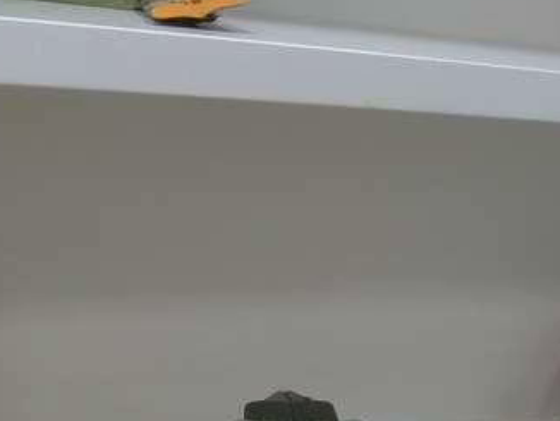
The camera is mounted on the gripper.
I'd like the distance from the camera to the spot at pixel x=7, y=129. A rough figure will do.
413 mm
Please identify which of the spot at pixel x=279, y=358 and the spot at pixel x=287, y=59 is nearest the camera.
The spot at pixel x=287, y=59
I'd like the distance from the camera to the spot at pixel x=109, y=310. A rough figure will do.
475 mm
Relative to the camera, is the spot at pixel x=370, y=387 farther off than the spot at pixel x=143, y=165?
Yes
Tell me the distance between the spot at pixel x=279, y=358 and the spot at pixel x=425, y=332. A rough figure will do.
133 mm
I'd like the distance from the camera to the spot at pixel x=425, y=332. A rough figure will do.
581 mm
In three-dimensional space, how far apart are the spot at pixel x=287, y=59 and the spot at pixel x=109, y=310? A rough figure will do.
315 mm
